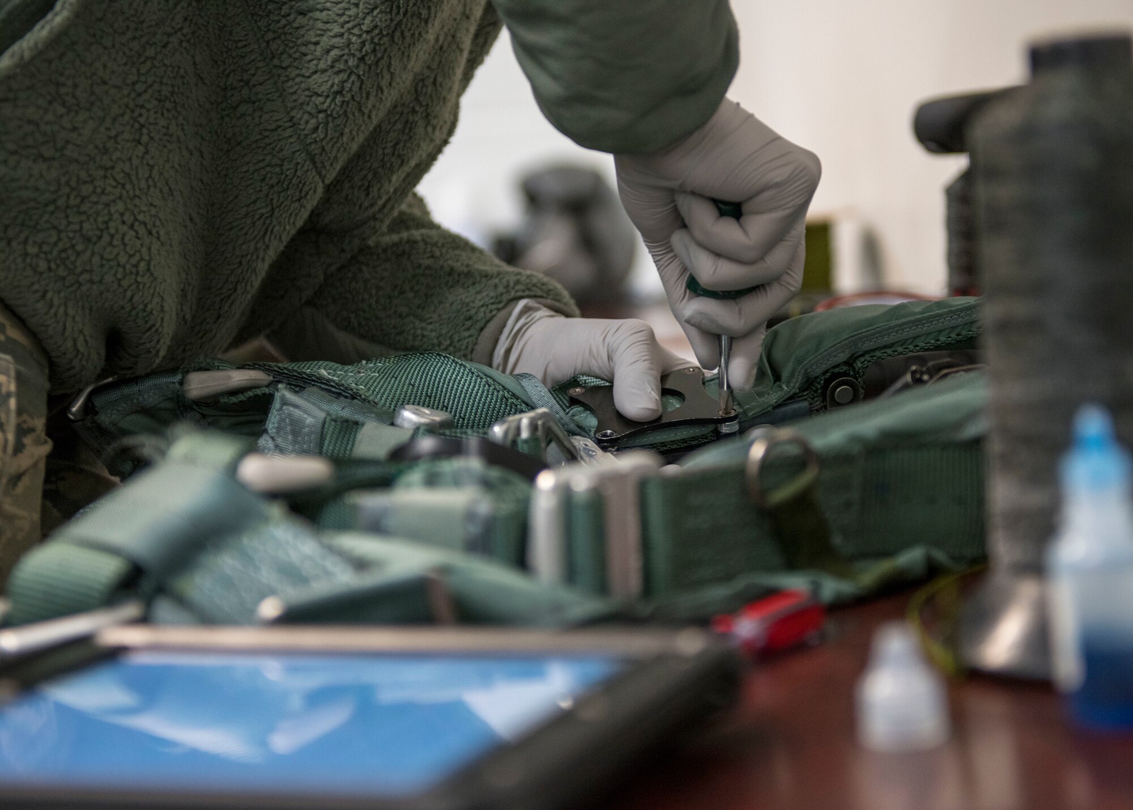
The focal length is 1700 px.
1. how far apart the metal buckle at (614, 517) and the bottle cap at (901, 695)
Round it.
0.12 m
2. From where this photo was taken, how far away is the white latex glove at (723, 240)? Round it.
0.86 m
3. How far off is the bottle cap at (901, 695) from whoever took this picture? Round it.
0.52 m
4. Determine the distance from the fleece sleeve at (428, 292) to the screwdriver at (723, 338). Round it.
0.25 m
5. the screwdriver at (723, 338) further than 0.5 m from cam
Yes
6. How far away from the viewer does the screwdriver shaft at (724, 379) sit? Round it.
0.85 m
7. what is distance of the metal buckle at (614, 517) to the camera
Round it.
0.58 m
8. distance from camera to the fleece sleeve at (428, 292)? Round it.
1.05 m
